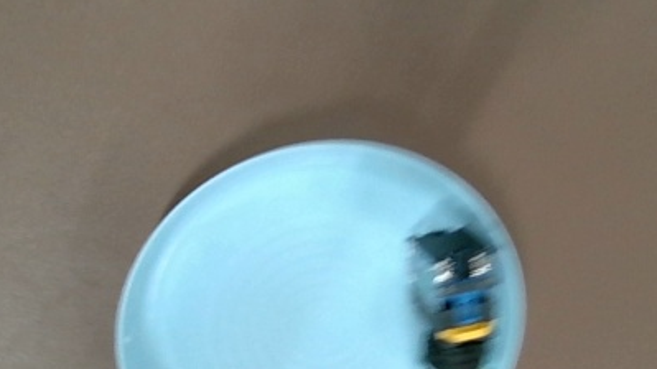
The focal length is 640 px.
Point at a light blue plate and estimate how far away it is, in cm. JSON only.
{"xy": [272, 277], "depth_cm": 28.8}
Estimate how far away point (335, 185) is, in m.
0.275
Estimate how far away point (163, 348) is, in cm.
29.0
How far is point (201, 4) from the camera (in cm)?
24.6
